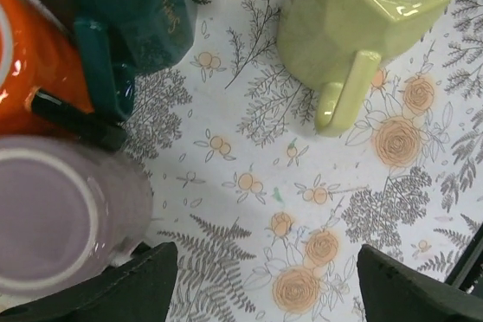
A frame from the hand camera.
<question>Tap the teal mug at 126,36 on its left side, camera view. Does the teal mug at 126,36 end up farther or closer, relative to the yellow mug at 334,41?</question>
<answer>closer</answer>
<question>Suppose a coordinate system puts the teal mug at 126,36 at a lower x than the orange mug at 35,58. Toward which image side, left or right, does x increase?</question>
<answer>left</answer>
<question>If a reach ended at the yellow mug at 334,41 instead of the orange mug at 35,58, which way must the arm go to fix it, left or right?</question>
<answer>left</answer>
